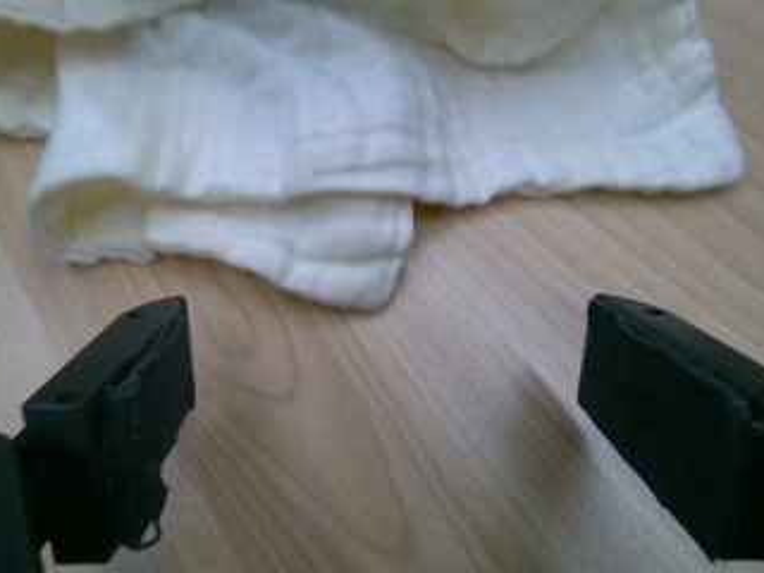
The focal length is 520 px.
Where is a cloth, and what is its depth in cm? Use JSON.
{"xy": [254, 122], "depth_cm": 12.2}
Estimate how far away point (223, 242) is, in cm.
11.8
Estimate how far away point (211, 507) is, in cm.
9.9
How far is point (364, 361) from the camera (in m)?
0.112
